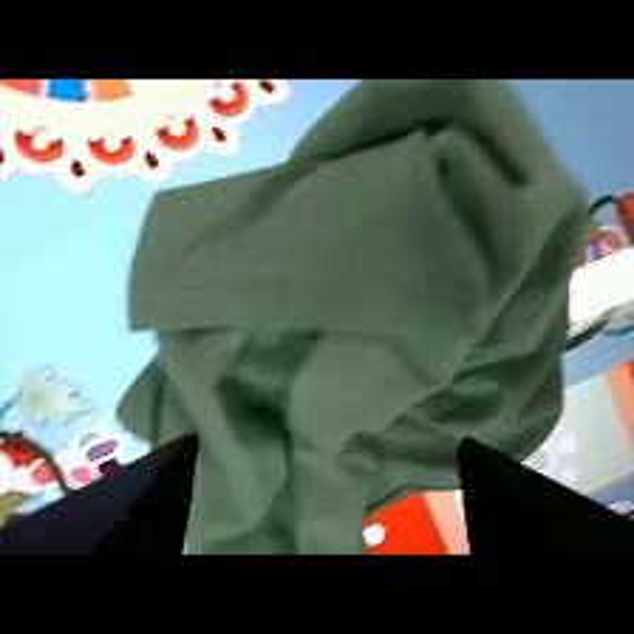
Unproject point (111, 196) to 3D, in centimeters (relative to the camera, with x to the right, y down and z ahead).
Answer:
(-9.7, -7.0, 35.9)

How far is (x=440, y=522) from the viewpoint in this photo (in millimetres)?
409

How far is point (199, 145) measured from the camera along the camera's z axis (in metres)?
0.361

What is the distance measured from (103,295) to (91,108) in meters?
0.097

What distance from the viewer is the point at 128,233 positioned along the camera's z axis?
0.362 meters

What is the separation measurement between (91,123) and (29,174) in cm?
4.1

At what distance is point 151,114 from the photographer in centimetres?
35.3

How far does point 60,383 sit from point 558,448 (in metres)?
0.302

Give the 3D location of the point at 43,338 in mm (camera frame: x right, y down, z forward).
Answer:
(-138, 5, 371)

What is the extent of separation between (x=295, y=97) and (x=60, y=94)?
0.391 feet

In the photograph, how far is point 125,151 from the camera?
35.5cm

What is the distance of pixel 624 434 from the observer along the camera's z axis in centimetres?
43.4

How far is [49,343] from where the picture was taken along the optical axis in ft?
1.221

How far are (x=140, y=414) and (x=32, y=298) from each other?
85 millimetres

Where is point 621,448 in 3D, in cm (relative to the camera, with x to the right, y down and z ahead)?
(20.8, 7.7, 43.5)

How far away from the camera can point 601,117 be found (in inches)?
14.90

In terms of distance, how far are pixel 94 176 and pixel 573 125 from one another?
26.1 centimetres

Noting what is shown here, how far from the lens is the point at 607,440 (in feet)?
1.417
